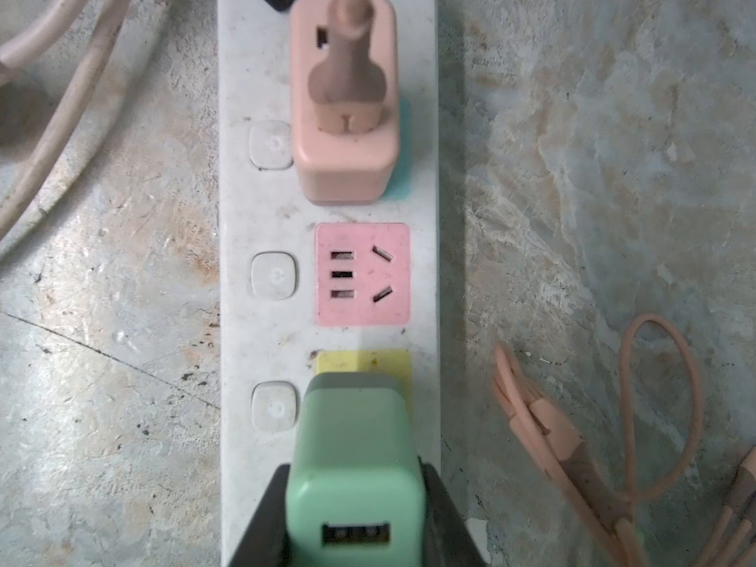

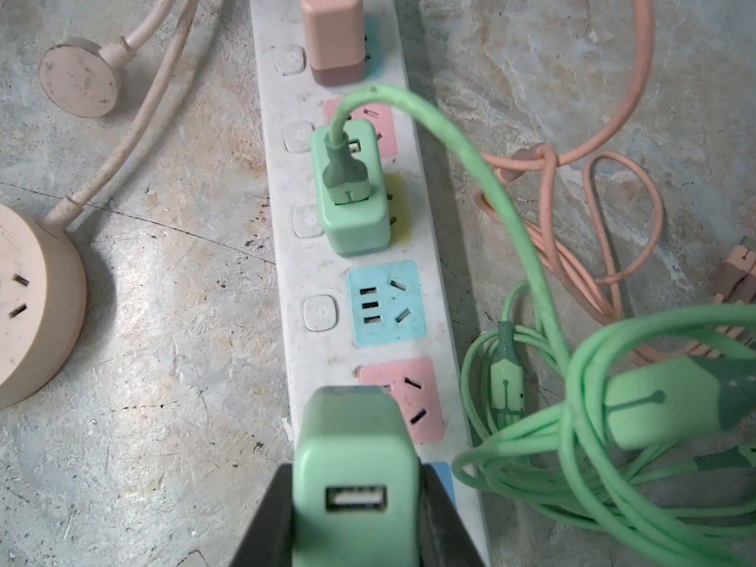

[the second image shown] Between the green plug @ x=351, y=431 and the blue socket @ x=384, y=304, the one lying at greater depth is the blue socket.
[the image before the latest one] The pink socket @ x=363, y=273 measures 3 cm across.
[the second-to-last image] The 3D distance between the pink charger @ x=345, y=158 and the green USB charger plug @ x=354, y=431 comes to 6 cm.
